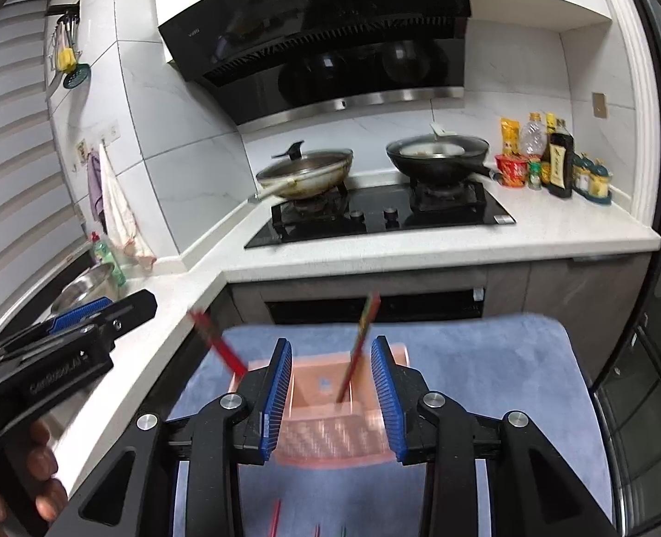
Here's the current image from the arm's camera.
Query: Give the depth of point (505, 370) relative to the camera. Round it. Reply in plain English.
Result: Looks like 0.36m.
Query: Guess how far point (304, 456) is from the lens. Round it. Reply in plain English.
Result: Point (304, 456) sits about 0.30m away.
Query: Is it the case that point (394, 148) is closer to the camera than point (305, 426)? Write 1 for yes and 0 for no.
Result: 0
